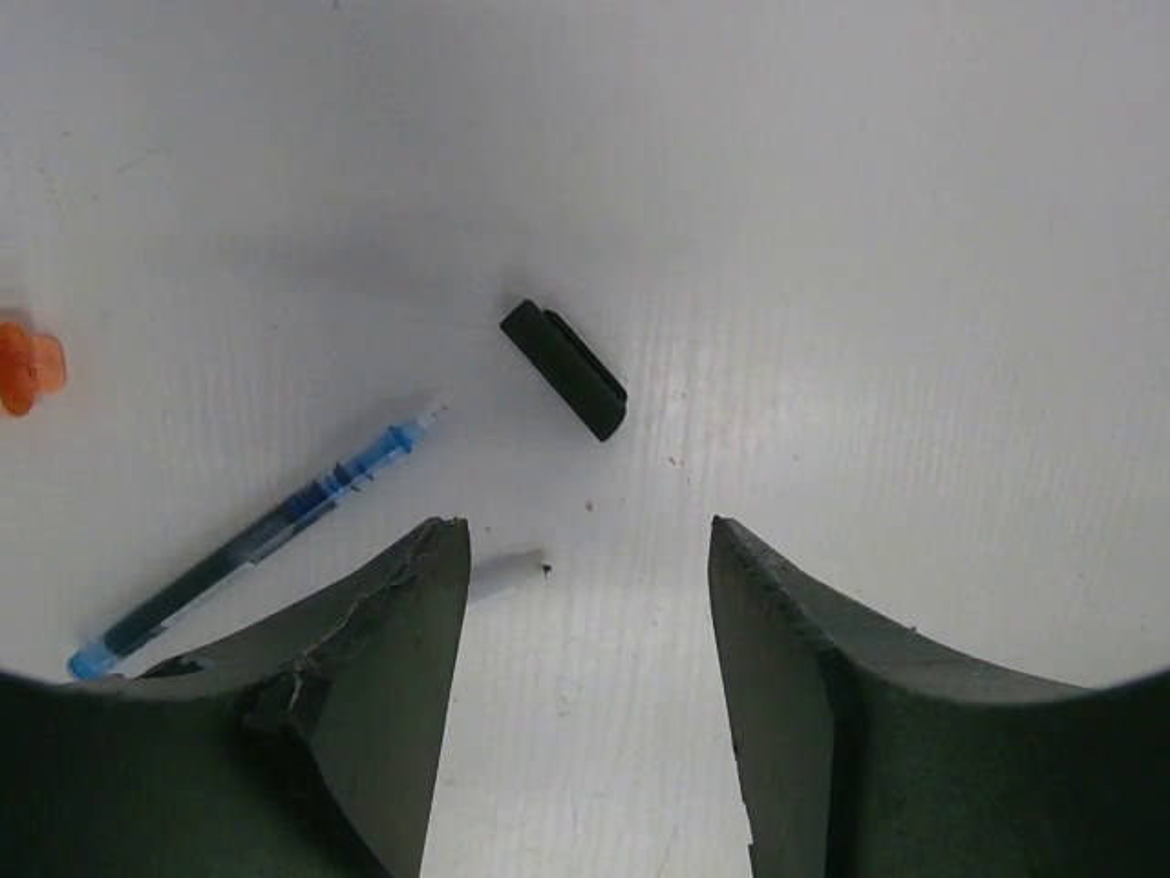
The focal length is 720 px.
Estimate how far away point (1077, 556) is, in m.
0.23
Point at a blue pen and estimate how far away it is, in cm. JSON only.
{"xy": [319, 498], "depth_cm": 18.8}
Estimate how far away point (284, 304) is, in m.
0.18
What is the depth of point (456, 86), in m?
0.18
